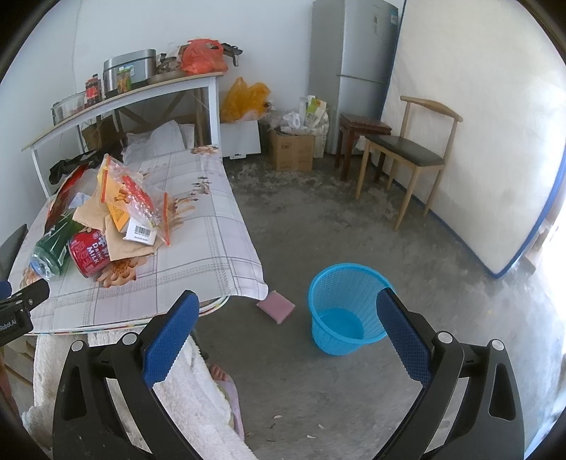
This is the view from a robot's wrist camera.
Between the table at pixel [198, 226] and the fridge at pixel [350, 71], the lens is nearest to the table.
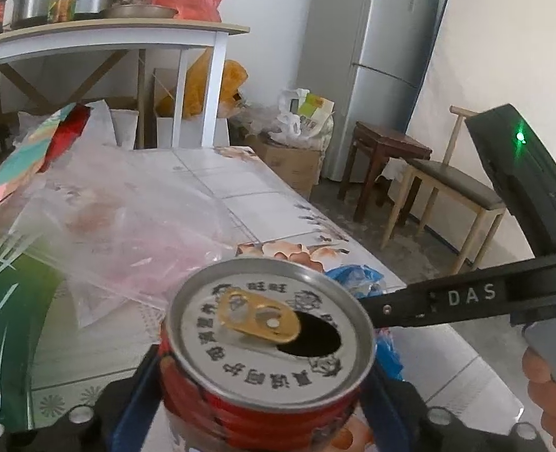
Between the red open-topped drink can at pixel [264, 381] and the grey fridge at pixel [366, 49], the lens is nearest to the red open-topped drink can.
